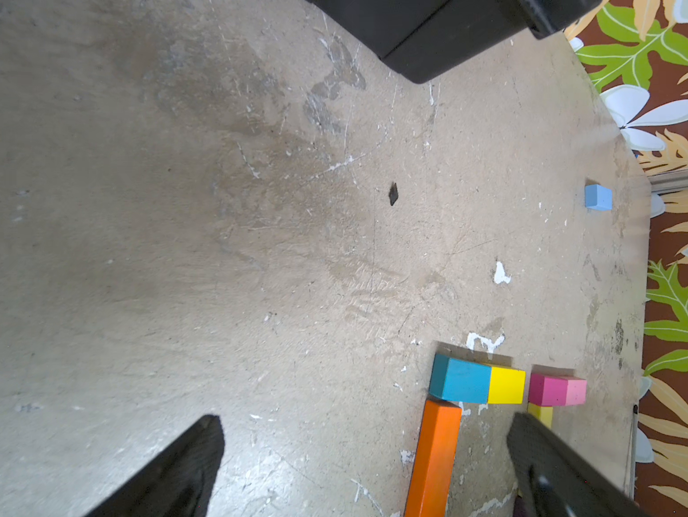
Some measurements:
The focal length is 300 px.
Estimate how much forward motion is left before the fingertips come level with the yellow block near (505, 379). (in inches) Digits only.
5.4
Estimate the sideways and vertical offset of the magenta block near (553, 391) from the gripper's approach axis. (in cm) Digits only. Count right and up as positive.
(20.3, -18.1)
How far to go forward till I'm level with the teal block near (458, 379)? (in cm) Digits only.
11.0
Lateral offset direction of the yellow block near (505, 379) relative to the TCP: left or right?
right
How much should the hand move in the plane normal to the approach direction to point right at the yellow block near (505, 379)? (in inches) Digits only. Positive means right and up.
(4.9, -5.0)
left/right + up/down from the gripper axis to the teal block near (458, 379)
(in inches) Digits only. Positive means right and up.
(2.7, -3.8)
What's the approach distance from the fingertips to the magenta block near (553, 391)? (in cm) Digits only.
17.5
